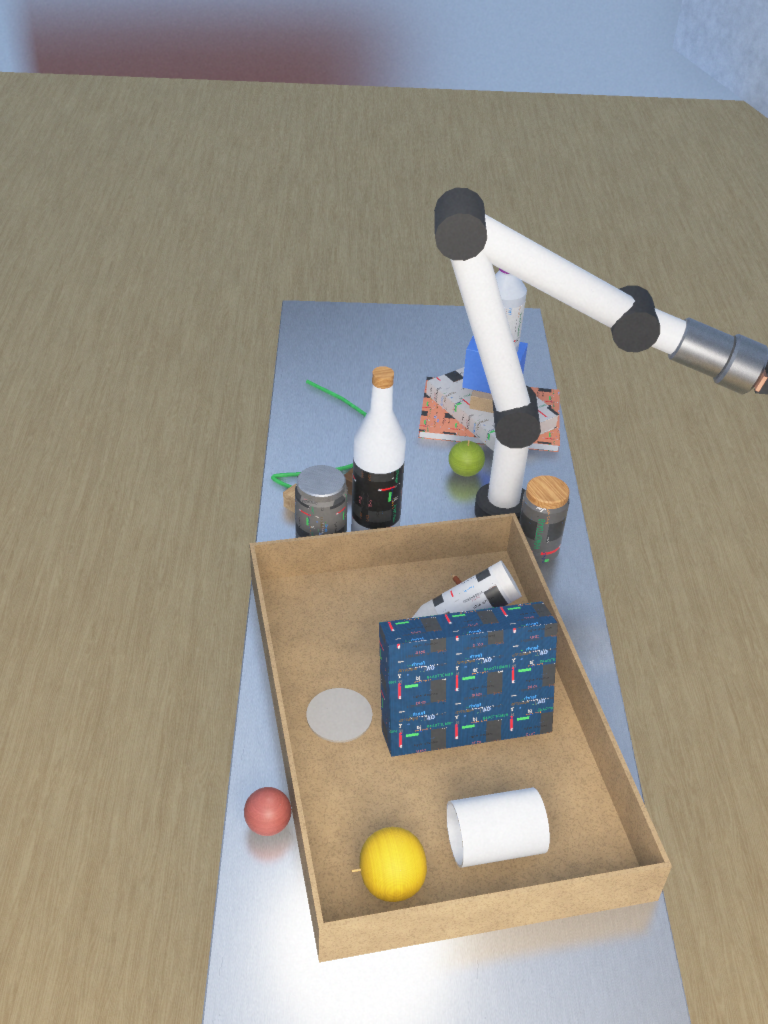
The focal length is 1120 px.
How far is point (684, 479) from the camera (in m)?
3.388
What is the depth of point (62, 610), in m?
2.885
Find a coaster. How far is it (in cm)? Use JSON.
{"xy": [339, 715], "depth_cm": 147.9}
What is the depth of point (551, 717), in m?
1.447
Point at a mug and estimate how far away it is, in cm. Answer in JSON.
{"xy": [497, 827], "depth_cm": 127.0}
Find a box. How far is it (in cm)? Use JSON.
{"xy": [467, 677], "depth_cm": 139.3}
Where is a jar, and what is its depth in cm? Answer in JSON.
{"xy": [320, 502], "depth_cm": 164.0}
